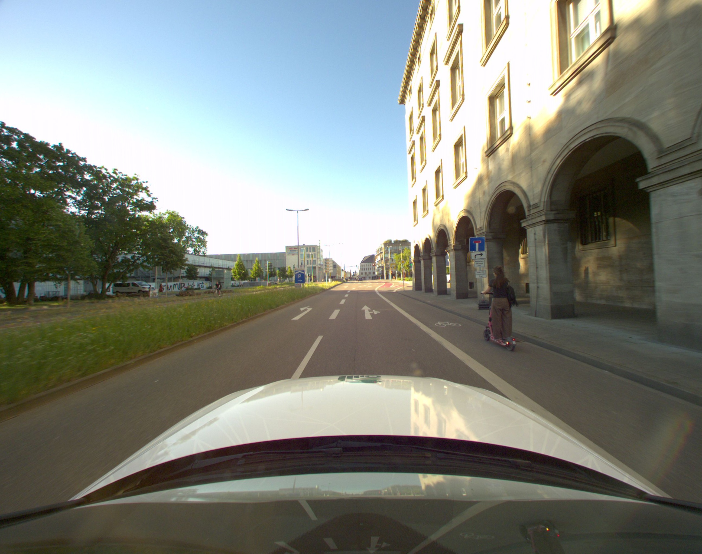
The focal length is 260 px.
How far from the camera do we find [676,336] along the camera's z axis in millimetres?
4696

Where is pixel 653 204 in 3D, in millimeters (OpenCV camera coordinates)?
(5644, -1323, 4982)

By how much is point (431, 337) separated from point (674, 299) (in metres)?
4.41

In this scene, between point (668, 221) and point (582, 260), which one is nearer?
point (668, 221)

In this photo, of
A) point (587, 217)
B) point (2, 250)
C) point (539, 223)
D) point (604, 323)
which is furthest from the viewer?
point (2, 250)

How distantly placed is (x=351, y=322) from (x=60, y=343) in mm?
6650

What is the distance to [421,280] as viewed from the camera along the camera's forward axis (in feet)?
85.2

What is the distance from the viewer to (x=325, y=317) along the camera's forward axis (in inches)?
405

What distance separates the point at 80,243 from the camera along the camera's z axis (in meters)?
19.5

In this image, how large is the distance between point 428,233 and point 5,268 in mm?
33535

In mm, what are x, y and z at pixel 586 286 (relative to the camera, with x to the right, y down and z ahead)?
(9201, 436, 10488)

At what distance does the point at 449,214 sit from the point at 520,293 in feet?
37.0

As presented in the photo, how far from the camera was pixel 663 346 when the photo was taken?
4.65 metres

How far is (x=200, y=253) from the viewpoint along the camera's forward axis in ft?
261

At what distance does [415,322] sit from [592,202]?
350 inches

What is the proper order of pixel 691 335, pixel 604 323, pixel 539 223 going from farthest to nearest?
pixel 539 223
pixel 604 323
pixel 691 335

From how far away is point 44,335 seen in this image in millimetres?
4632

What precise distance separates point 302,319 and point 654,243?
367 inches

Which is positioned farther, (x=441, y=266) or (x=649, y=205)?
(x=441, y=266)

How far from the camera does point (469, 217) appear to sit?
542 inches

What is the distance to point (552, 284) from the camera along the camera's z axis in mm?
7773

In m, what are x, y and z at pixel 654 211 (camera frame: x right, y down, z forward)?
(5.62, -1.19, 4.95)

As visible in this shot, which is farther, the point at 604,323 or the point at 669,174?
the point at 604,323
